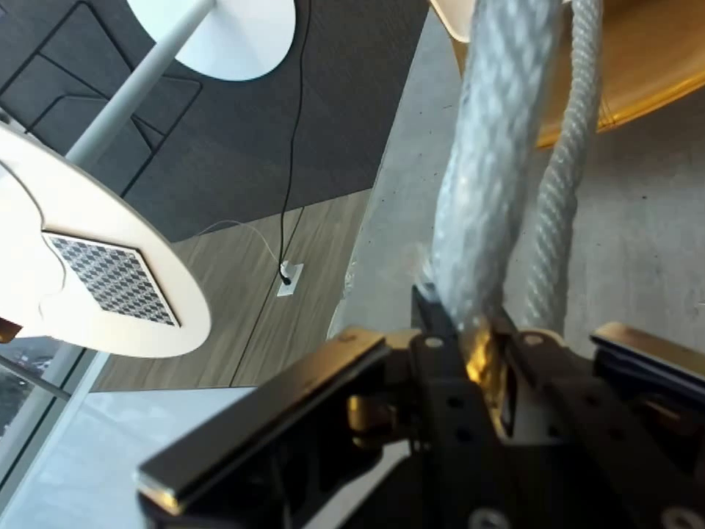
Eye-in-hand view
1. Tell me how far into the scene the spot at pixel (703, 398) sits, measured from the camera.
107mm
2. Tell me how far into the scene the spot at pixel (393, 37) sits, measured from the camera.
1653mm
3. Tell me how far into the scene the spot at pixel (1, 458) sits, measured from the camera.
2659mm
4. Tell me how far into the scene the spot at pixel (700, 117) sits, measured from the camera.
717mm
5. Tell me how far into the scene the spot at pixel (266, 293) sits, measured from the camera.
2177mm
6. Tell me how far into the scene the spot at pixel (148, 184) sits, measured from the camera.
2583mm
